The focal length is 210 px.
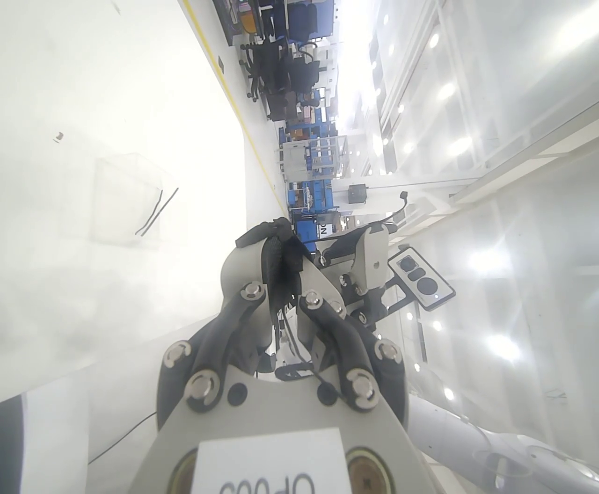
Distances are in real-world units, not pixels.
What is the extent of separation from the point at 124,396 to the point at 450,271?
5.894 m

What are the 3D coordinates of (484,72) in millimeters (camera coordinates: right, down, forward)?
(3538, -3126, 3763)

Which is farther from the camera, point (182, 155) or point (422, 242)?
point (422, 242)

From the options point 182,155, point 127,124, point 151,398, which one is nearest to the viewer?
point 127,124

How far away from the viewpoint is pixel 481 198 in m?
4.386

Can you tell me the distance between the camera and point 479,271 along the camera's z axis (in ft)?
13.906

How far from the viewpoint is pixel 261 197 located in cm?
348.3

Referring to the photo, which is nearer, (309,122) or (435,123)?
(435,123)

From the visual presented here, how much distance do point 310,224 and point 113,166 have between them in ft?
19.728

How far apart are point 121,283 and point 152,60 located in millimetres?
331

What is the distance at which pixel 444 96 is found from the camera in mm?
4348

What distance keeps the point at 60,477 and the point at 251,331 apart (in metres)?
0.707

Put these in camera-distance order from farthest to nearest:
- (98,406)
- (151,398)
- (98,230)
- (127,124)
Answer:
1. (151,398)
2. (98,406)
3. (127,124)
4. (98,230)

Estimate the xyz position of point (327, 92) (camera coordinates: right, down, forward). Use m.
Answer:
(0.817, -3.184, 4.338)

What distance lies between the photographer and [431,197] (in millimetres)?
5109

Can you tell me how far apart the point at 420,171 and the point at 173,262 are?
6.236 m

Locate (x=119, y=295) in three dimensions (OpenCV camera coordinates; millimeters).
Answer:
(-191, 57, 237)

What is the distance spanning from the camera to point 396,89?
16.766 feet

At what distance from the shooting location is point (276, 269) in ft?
0.404

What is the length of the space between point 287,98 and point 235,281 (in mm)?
4352

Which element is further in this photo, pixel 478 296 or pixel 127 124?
pixel 478 296

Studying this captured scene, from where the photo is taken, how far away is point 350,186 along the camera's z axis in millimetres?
5509

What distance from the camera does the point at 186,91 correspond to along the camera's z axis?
0.396 meters
